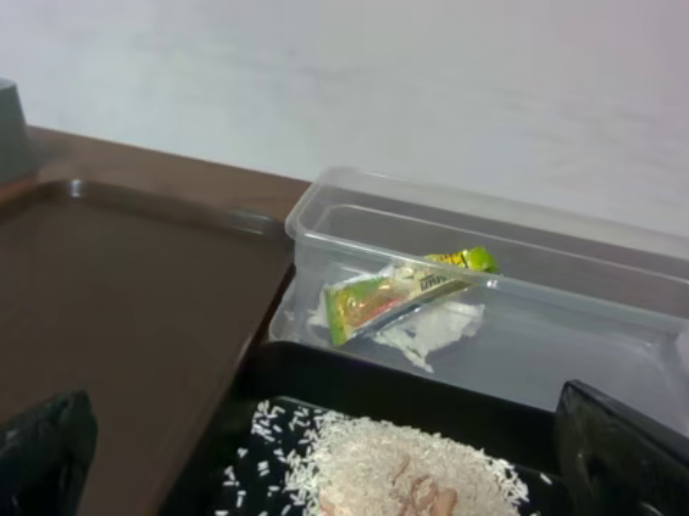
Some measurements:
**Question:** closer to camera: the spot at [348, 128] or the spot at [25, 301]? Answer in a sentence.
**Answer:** The spot at [25, 301] is the nearer one.

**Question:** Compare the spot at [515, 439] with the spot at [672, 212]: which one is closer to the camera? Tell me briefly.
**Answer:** Should be the spot at [515, 439].

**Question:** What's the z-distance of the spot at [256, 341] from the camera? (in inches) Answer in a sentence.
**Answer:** The camera is 13.3 inches from the spot at [256, 341].

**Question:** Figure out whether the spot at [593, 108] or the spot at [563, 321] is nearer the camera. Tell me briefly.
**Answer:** Closer: the spot at [563, 321]

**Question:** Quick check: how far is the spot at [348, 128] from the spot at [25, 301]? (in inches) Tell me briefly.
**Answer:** Around 15.5 inches.

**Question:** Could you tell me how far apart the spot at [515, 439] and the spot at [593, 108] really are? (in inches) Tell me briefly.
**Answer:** Approximately 15.5 inches.

